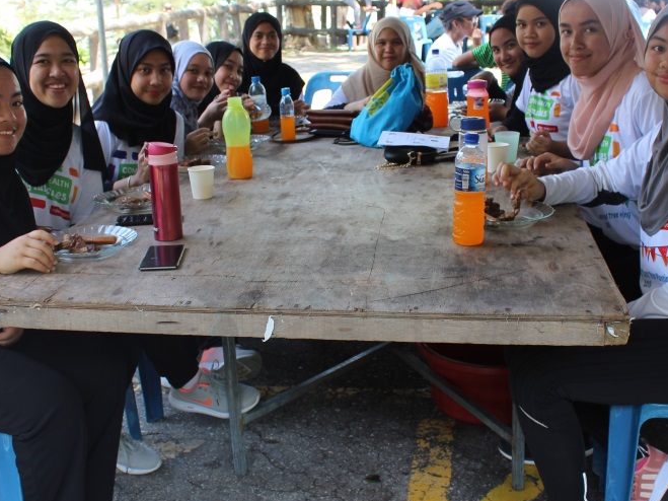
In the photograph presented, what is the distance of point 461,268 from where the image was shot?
6.51 feet

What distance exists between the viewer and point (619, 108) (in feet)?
9.87

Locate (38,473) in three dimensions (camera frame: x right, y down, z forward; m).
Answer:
(-0.81, 0.61, 2.02)

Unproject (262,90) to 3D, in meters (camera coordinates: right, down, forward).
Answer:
(-0.45, -1.00, 4.70)

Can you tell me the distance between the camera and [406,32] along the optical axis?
5.06 metres

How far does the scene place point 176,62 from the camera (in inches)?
168

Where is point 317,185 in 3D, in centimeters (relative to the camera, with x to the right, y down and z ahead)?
(-6, -26, 298)

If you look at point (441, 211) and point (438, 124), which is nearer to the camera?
point (441, 211)

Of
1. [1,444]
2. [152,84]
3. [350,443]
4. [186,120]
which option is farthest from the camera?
[186,120]

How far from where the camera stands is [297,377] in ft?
11.4

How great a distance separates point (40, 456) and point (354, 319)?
0.97m

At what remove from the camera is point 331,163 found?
3393 mm

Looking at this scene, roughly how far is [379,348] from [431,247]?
103 centimetres

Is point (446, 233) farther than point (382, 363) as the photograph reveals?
No

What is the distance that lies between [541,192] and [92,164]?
179cm

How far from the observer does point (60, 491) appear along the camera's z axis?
2.08 metres

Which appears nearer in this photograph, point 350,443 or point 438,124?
point 350,443

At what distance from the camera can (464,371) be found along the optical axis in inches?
110

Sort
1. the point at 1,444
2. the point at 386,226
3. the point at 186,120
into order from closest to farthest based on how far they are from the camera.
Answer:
the point at 1,444, the point at 386,226, the point at 186,120

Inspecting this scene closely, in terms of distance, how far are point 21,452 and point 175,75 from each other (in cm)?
270

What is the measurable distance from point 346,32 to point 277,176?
17.9 meters

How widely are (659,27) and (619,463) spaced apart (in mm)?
1310

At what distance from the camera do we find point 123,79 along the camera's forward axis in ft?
11.3
